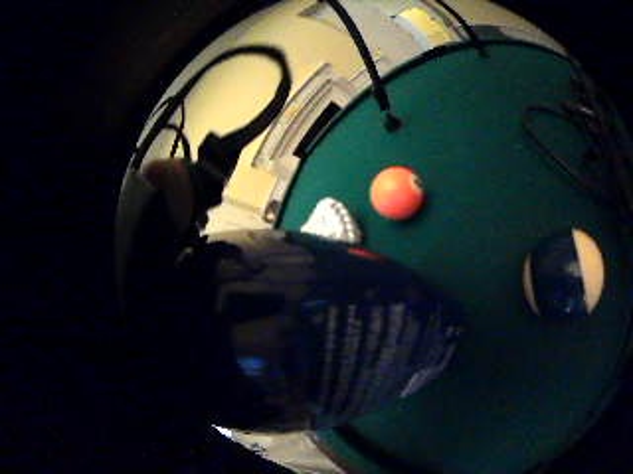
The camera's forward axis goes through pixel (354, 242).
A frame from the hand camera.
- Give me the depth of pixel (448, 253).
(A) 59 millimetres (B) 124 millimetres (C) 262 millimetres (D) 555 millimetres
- B
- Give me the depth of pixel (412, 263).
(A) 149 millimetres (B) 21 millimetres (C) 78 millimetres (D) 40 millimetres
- A
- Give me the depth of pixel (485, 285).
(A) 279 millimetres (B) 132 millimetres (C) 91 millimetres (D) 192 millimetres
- C
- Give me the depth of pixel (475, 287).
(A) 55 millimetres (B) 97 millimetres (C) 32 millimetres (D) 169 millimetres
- B
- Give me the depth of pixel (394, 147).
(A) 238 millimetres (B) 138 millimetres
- A
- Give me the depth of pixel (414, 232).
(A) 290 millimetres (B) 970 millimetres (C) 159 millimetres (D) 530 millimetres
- C
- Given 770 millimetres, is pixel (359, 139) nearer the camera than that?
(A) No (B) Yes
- B
